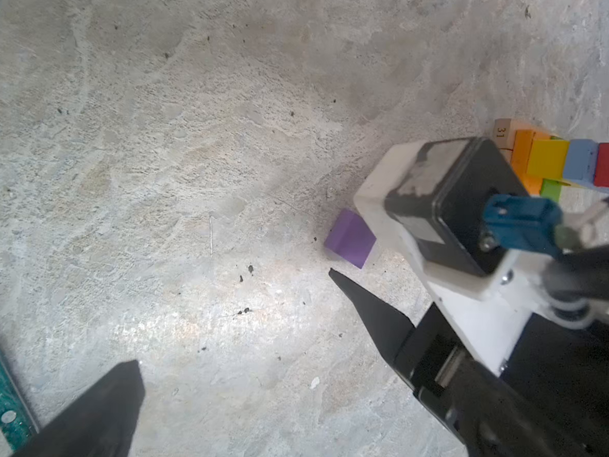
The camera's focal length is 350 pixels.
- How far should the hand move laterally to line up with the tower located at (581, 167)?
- 0.214 m right.
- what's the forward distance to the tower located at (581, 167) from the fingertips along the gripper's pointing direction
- 0.169 m.
